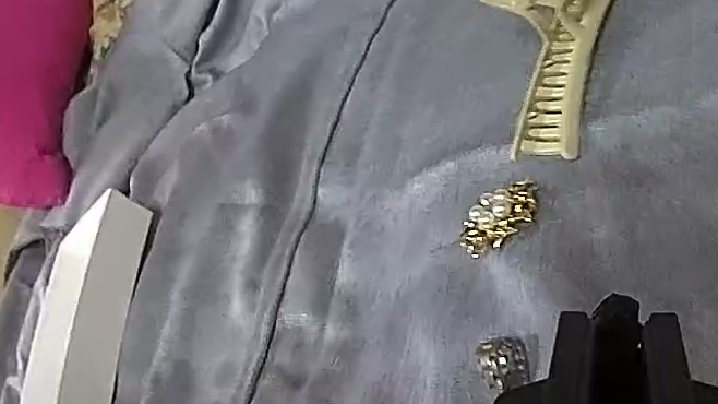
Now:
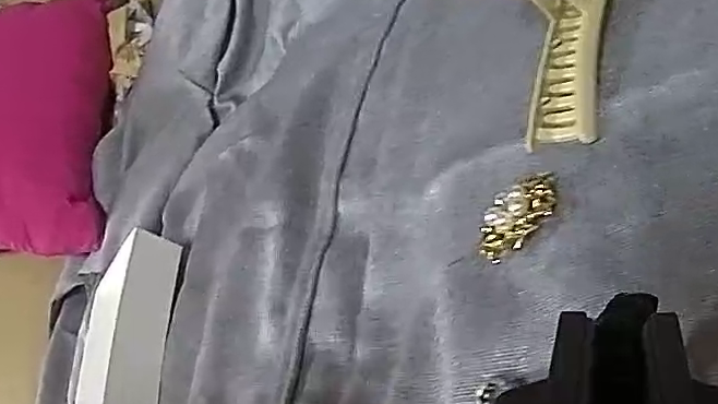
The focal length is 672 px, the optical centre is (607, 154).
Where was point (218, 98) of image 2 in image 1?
[196, 69]
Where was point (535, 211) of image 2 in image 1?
[516, 215]
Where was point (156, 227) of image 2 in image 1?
[125, 190]
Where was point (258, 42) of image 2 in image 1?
[241, 19]
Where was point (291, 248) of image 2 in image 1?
[267, 226]
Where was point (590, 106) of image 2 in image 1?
[574, 126]
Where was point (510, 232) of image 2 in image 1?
[491, 231]
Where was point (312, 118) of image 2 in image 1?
[295, 103]
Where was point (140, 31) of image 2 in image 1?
out of view
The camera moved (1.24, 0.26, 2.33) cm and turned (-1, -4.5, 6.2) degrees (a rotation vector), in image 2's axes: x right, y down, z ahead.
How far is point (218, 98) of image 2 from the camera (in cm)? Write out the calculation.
Match in image 1: (196, 69)
Lens distortion: too large to triangulate
Estimated depth ~ 58.9 cm
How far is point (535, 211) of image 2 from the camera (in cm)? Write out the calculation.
Match in image 1: (516, 215)
Lens distortion: small
Corrected for the turn = (516, 215) rotated by (1, 4.5, -6.2) degrees = (576, 209)
Shift in x = 576 - 535 = 41 px
Pixels from centre = 576 - 607 = -31 px
Depth = (focal length * move right - pixels from centre * move ahead) / shift = (672 * 1.24 - (-31) * 2.33) / 41 = (833.28 - (-72.23)) / 41 = 905.51 / 41 = 22.1 cm
